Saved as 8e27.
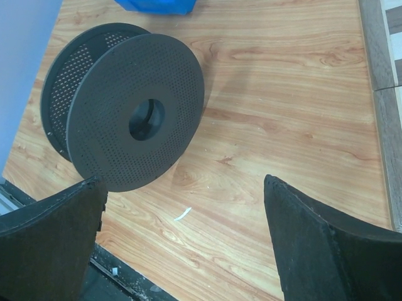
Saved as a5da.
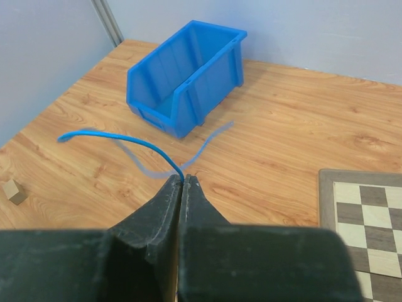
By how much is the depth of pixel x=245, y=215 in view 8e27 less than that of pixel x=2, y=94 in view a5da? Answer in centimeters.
31.2 cm
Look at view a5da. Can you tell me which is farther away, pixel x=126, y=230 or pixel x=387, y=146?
pixel x=387, y=146
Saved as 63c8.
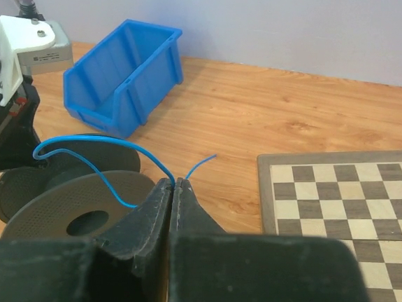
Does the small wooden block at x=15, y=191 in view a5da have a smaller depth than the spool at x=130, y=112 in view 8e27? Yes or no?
no
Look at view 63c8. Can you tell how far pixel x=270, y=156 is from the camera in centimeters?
roughly 49.8 cm
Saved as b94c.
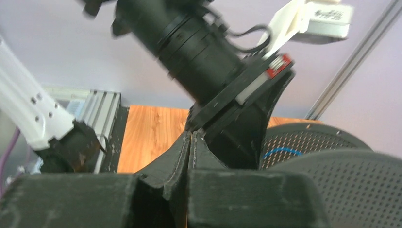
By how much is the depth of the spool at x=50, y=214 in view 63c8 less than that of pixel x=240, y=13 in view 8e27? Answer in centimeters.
8.2 cm
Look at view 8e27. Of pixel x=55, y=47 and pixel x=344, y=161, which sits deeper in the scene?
pixel x=55, y=47
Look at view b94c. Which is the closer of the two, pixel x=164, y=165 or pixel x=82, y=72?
pixel x=164, y=165
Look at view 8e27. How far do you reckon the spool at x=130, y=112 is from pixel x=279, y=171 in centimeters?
roughly 19.4 cm
